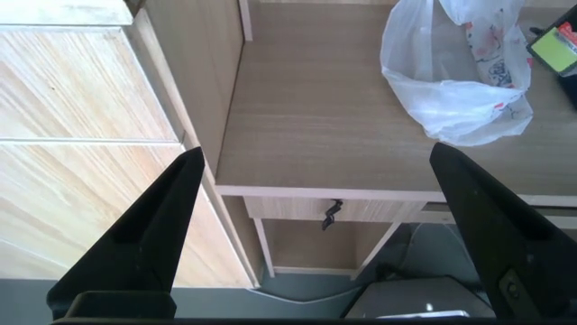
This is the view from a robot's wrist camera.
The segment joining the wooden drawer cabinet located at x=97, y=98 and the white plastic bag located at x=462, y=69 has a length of 577mm.
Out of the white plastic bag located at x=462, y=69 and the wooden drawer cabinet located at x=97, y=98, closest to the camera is the wooden drawer cabinet.
